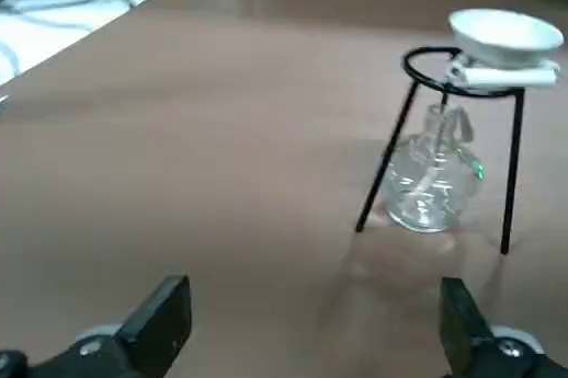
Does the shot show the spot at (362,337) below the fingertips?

Yes.

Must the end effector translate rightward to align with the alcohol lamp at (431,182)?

Yes.

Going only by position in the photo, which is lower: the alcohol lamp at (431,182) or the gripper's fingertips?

The gripper's fingertips.

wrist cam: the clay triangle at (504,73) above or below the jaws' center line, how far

8.0 cm up.

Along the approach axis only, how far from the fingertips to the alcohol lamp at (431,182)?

About 16.4 cm.

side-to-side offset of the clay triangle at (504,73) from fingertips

10.3 cm to the right.

